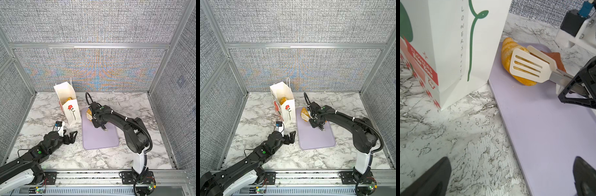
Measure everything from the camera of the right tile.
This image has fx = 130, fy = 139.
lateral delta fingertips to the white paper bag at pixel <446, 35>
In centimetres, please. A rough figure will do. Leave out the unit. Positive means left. 6
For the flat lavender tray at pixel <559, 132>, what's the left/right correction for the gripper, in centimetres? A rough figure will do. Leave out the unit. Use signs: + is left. -11
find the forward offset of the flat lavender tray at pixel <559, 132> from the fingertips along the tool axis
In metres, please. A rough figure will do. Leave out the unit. 0.16
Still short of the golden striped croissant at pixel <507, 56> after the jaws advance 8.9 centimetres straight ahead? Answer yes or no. Yes.
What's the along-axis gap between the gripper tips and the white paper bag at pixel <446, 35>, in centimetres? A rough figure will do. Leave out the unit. 8
